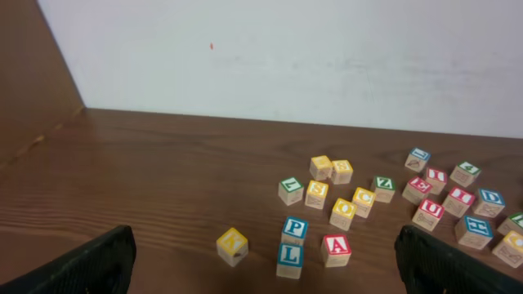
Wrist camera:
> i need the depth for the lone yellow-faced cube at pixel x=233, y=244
Around 13.4 inches.
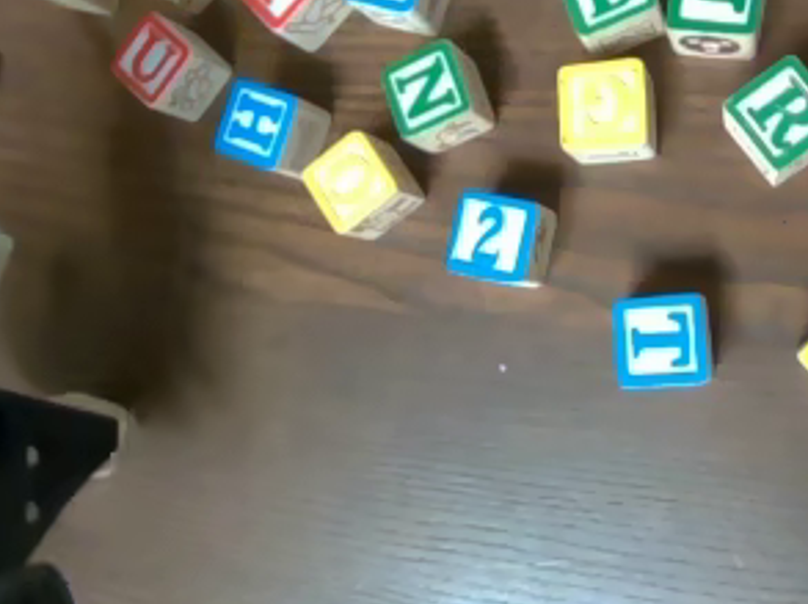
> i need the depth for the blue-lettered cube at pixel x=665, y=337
Around 11.8 inches.
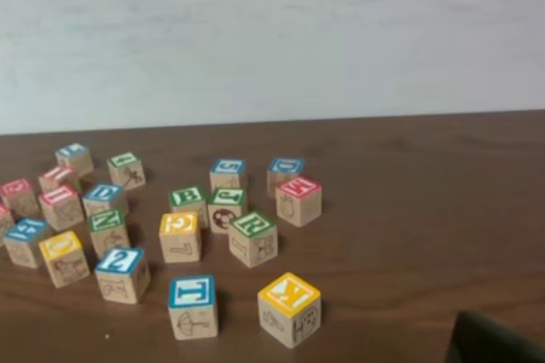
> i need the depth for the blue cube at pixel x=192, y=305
Around 11.8 inches.
